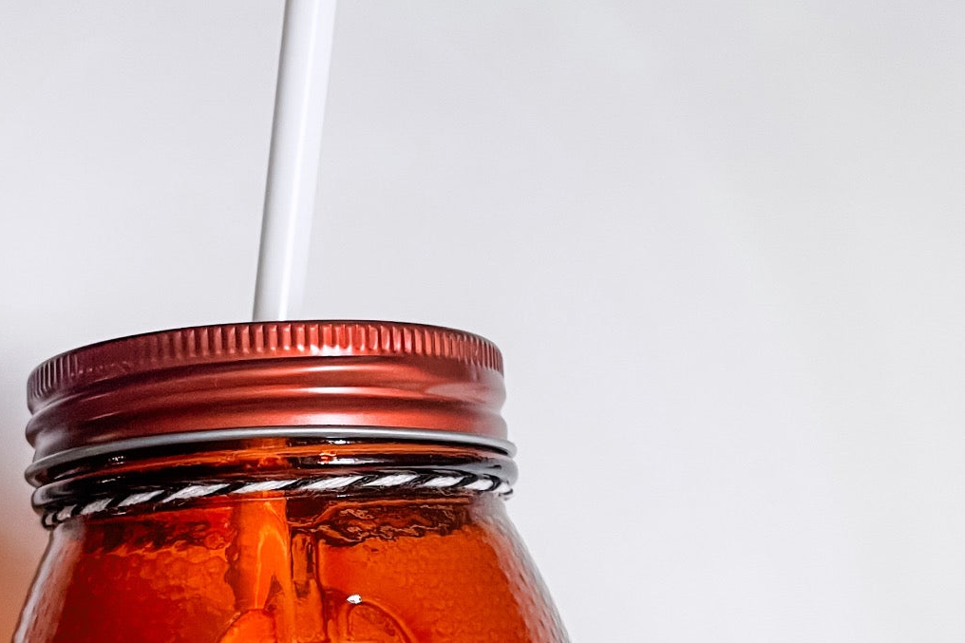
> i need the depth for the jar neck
400 millimeters
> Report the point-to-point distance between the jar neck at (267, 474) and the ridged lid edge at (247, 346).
19 millimeters
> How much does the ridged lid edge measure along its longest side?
65 millimeters
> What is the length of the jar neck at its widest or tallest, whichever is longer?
69 millimeters
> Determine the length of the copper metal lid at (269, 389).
68 millimeters
